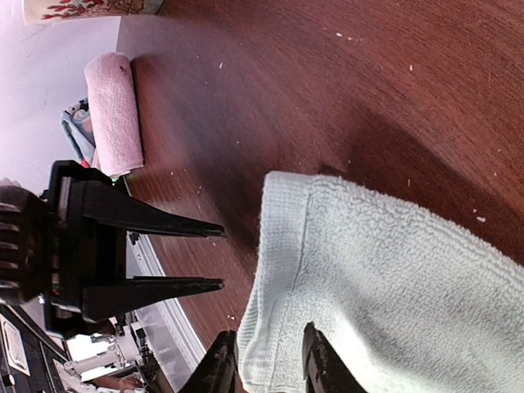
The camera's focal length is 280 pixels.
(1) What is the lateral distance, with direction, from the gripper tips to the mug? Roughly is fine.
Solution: Approximately 18 centimeters left.
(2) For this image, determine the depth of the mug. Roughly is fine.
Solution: 17 centimeters from the camera.
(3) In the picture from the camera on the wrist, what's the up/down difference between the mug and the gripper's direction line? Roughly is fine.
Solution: About 17 centimeters up.
